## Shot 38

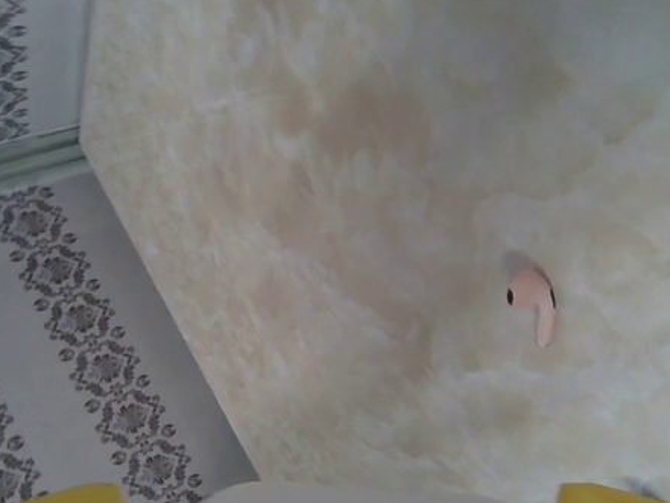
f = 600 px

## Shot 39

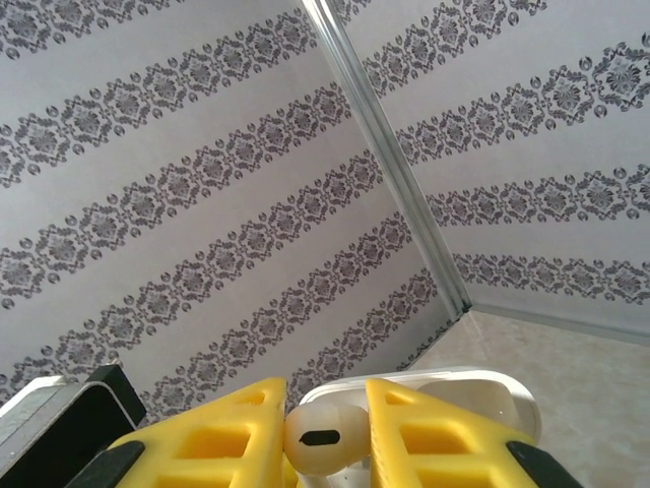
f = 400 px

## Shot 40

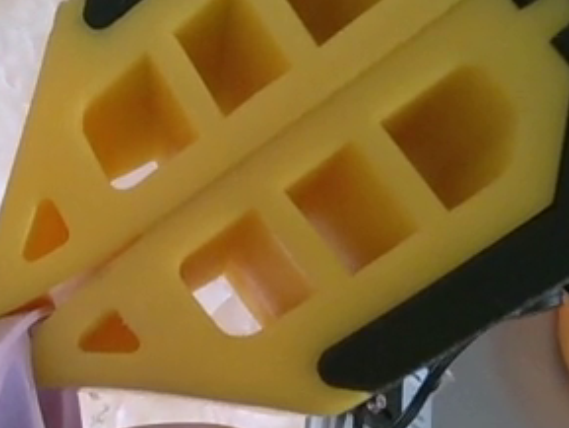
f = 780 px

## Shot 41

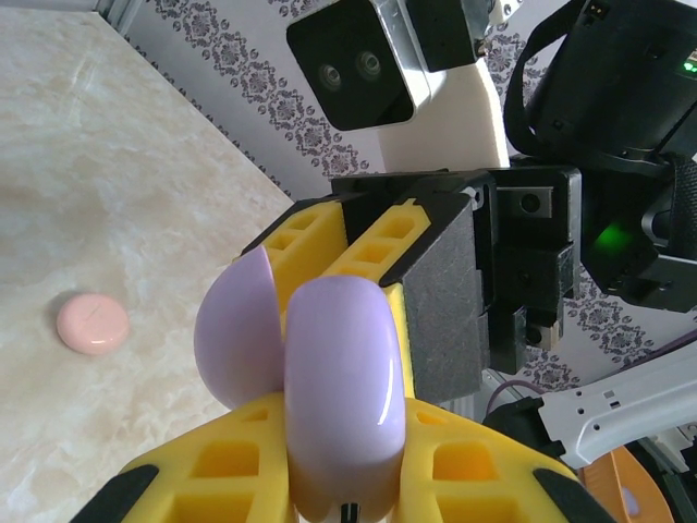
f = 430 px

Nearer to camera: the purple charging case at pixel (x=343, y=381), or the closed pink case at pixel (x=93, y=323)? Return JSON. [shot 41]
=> {"answer": "purple charging case"}
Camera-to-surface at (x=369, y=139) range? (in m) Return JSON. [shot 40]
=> {"answer_m": 0.074}
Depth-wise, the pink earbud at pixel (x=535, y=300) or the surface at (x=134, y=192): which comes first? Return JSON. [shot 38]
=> {"answer": "pink earbud at pixel (x=535, y=300)"}
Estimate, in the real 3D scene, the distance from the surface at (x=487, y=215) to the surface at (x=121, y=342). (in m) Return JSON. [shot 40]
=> {"answer_m": 0.038}
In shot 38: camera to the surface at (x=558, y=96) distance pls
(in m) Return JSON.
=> {"answer_m": 0.198}
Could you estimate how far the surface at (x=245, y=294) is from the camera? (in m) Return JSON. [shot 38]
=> {"answer_m": 0.445}
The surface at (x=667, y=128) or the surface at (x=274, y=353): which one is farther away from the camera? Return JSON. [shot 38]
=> {"answer": "surface at (x=274, y=353)"}
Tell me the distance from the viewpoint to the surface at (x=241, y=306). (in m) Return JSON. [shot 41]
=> {"answer_m": 0.089}
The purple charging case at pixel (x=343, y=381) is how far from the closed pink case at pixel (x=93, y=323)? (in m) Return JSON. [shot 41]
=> {"answer_m": 0.310}
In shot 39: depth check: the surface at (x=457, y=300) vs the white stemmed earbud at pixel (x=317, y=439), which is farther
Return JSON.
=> {"answer": "surface at (x=457, y=300)"}
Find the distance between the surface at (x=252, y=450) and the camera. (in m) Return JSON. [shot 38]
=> {"answer_m": 0.562}
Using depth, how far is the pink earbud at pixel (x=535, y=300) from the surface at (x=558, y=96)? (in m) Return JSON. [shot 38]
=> {"answer_m": 0.074}
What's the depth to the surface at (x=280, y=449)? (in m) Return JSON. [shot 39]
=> {"answer_m": 0.071}
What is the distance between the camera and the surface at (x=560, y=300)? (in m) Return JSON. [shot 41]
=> {"answer_m": 0.131}
